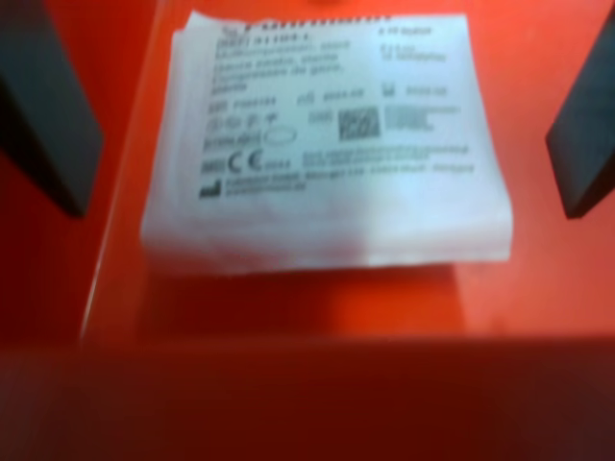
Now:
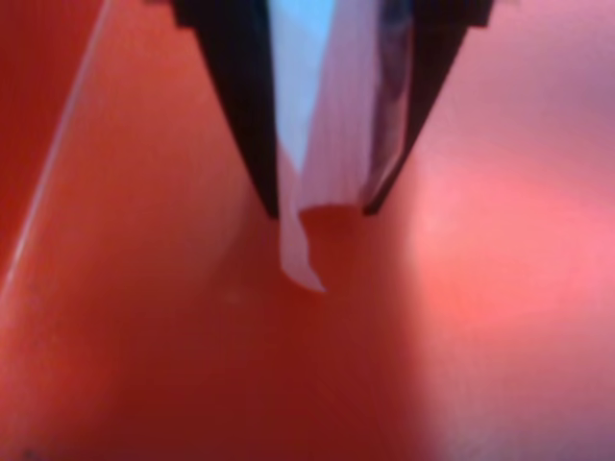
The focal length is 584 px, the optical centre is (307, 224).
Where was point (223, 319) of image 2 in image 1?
[265, 303]
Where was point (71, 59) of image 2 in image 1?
[126, 99]
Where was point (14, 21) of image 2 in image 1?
[91, 72]
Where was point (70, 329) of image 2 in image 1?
[147, 313]
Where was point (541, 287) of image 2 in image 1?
[503, 277]
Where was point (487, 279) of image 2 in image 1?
[463, 271]
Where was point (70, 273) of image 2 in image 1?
[142, 270]
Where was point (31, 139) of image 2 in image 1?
[103, 166]
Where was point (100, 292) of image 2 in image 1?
[168, 284]
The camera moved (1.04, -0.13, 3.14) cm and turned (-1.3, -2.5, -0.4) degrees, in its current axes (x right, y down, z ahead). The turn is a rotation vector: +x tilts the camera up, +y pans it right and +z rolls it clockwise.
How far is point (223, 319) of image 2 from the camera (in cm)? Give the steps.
Match in image 1: (265, 303)
Lens distortion: small
Without the rotation = (265, 303) rotated by (1.3, 2.5, 0.4) degrees = (290, 289)
Disparity in x = 290 - 223 = 67 px
Pixels from centre = 290 - 307 = -17 px
Depth = (focal length * move right - pixels from centre * move ahead) / disparity = (584 * 1.04 - (-17) * 3.14) / 67 = (607.36 - (-53.38)) / 67 = 660.74 / 67 = 9.9 cm
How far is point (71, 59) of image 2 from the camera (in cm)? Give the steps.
Match in image 1: (126, 99)
Lens distortion: small
Without the rotation = (126, 99) rotated by (1.3, 2.5, 0.4) degrees = (154, 86)
Disparity in x = 154 - 71 = 83 px
Pixels from centre = 154 - 307 = -153 px
Depth = (focal length * move right - pixels from centre * move ahead) / disparity = (584 * 1.04 - (-153) * 3.14) / 83 = (607.36 - (-480.42)) / 83 = 1087.78 / 83 = 13.1 cm
